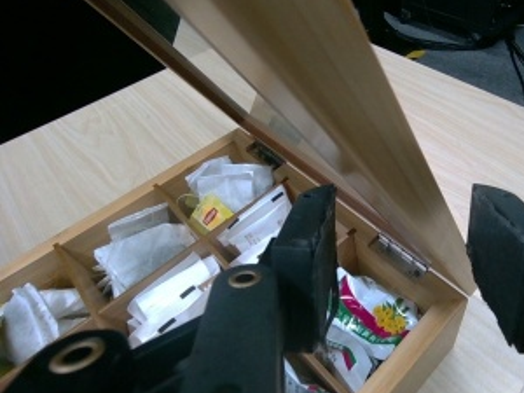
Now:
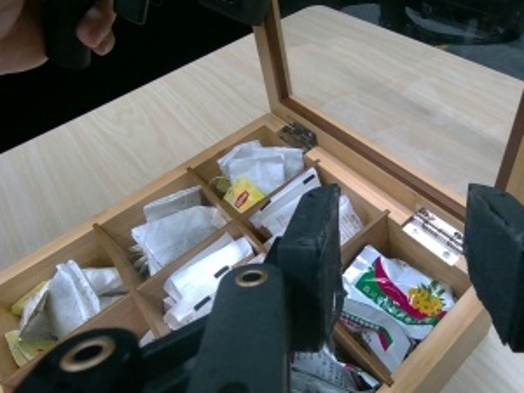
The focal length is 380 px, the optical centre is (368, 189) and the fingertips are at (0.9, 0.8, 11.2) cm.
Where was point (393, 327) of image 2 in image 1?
[357, 347]
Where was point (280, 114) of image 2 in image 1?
[251, 128]
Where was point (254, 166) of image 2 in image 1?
[222, 183]
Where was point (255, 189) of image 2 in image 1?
[224, 206]
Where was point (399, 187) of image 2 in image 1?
[365, 206]
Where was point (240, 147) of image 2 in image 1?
[209, 163]
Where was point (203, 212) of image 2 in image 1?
[170, 230]
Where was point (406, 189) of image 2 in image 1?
[372, 208]
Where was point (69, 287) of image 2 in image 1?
[26, 313]
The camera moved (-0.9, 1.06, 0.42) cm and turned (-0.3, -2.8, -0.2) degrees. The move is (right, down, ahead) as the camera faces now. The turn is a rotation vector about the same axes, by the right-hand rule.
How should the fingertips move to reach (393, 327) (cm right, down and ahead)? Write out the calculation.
Same point in image 1: (357, 347)
Lens distortion: small
With the camera's turn undone = (357, 347) rotated by (0.3, 2.8, 0.2) degrees = (375, 345)
Shift in x = 375 − 393 = -18 px
Pixels from centre = 375 − 368 = 7 px
Depth = (focal length × move right − pixels from centre × move ahead) / shift = (380 × (-0.9) − 7 × 0.42) / (-18) = (-342 − 2.94) / (-18) = -344.94 / (-18) = 19.2 cm
Right of the camera = (x − centre x) × depth / focal length = (393 − 368) × 19.2 / 380 = 1.3 cm
Down from the camera = (y − centre y) × depth / focal length = (327 − 189) × 19.2 / 380 = 7.0 cm
Offset = (right, down, depth) − fingertips = (1.3, 7.0, 19.2) − (0.9, 0.8, 11.2) = (0.4, 6.2, 8.0) cm
Is that point where the fingertips would close? no
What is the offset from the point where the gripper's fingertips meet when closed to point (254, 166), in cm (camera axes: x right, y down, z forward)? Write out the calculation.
Same point in image 1: (222, 183)
Lens distortion: small
With the camera's turn undone = (222, 183) rotated by (0.3, 2.8, 0.2) degrees = (243, 181)
Shift in y = 181 − 166 = 15 px
Pixels from centre = 181 − 189 = -8 px
Depth = (focal length × move down − pixels from centre × move ahead) / shift = (380 × 1.06 − (-8) × 0.42) / 15 = (402.8 − (-3.36)) / 15 = 406.16 / 15 = 27.1 cm
Right of the camera = (x − centre x) × depth / focal length = (254 − 368) × 27.1 / 380 = -8.1 cm
Down from the camera = (y − centre y) × depth / focal length = (166 − 189) × 27.1 / 380 = -1.6 cm
Offset = (right, down, depth) − fingertips = (-8.1, -1.6, 27.1) − (0.9, 0.8, 11.2) = (-9.0, -2.4, 15.9) cm
Is that point where the fingertips would close? no
